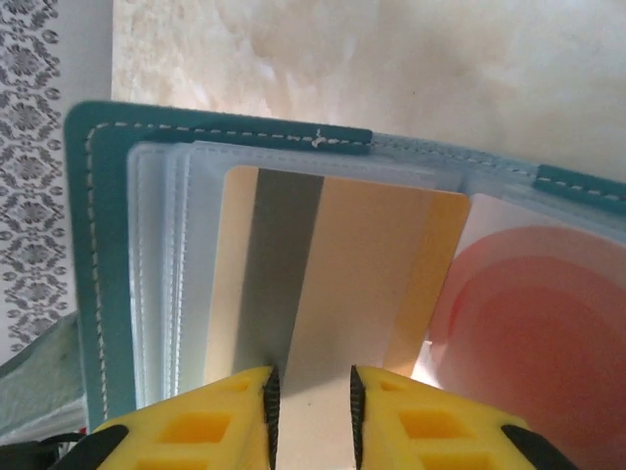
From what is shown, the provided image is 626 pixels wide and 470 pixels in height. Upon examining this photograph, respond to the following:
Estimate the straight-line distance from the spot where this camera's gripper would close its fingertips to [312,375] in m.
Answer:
0.003

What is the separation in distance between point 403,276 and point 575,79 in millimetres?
53

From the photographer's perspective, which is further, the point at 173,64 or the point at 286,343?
the point at 173,64

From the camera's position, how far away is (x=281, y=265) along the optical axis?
0.082 metres

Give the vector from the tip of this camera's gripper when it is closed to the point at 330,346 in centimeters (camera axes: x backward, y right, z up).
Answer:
(0.0, 0.3, 0.9)

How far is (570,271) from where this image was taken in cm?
7.9

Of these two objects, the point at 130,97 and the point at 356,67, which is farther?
the point at 130,97

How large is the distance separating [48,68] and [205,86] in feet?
1.104

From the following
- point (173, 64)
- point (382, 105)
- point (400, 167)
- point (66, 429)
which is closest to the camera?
point (400, 167)

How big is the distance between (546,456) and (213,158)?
7.4 cm

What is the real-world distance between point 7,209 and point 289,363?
0.521 metres

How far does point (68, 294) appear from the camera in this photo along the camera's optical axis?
0.550 m

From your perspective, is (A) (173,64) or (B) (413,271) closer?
(B) (413,271)

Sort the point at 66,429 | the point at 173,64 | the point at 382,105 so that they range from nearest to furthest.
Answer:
1. the point at 382,105
2. the point at 173,64
3. the point at 66,429

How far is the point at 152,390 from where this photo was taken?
3.95 inches

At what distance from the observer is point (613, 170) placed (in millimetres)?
72

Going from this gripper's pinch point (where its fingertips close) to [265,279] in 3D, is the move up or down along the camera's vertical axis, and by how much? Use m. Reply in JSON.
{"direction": "up", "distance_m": 0.027}

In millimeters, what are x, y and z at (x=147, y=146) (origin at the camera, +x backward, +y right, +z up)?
(-73, -32, 18)

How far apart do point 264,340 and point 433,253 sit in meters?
0.045

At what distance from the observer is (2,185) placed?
0.447m

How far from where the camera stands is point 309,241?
80 mm

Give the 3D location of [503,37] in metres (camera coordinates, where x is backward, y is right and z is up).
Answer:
(-0.085, 0.043, 0.045)

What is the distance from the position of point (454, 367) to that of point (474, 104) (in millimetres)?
67

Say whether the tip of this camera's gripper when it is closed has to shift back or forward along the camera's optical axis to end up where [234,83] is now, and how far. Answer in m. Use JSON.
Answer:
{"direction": "forward", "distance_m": 0.091}

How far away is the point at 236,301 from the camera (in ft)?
0.286

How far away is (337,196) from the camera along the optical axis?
0.076m

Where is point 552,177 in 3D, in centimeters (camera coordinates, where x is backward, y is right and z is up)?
(-7.9, 5.0, 1.3)
